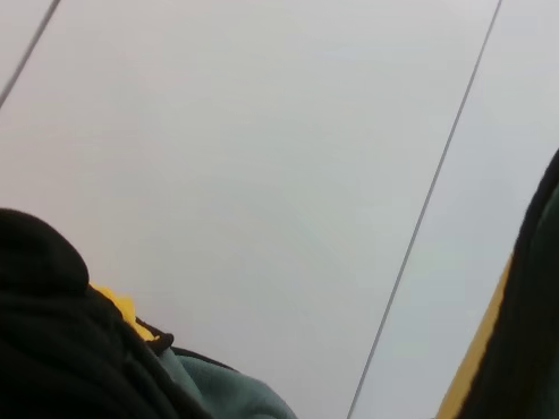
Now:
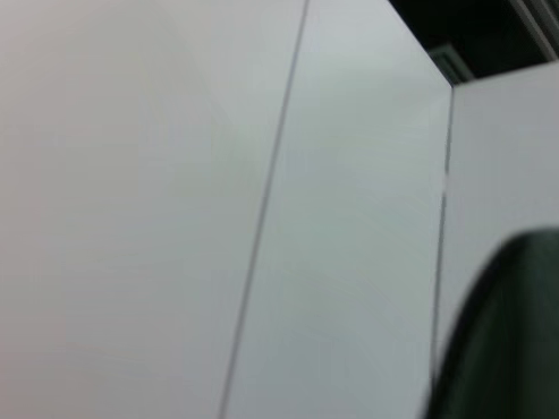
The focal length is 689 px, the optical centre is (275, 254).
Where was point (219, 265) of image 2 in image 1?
[417, 138]
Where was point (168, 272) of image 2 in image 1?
[369, 137]
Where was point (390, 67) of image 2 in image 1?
out of view
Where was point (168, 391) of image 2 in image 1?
[353, 254]
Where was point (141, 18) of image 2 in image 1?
out of view
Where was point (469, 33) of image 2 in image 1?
out of view
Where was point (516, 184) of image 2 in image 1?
out of view
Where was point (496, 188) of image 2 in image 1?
out of view
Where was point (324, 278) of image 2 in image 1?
[517, 168]
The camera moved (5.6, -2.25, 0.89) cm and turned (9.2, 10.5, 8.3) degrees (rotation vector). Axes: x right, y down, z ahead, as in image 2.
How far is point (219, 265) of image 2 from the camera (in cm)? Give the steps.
Same point in image 1: (417, 138)
Lens distortion: small
Without the rotation = (417, 138) rotated by (-9.2, -10.5, -8.3) degrees = (278, 241)
Parallax in x = 278 - 219 = 59 px
Pixels from centre = 278 - 275 = 3 px
Depth = (focal length * move right - pixels from centre * move ahead) / parallax = (689 * 5.6 - 3 * 0.89) / 59 = (3858.4 - 2.67) / 59 = 3855.73 / 59 = 65.4 cm
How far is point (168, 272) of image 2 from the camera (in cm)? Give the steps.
Same point in image 1: (369, 137)
Lens distortion: small
Without the rotation = (369, 137) rotated by (-9.2, -10.5, -8.3) degrees = (232, 246)
Parallax in x = 232 - 168 = 64 px
Pixels from centre = 232 - 275 = -43 px
Depth = (focal length * move right - pixels from centre * move ahead) / parallax = (689 * 5.6 - (-43) * 0.89) / 64 = (3858.4 - (-38.27)) / 64 = 3896.67 / 64 = 60.9 cm
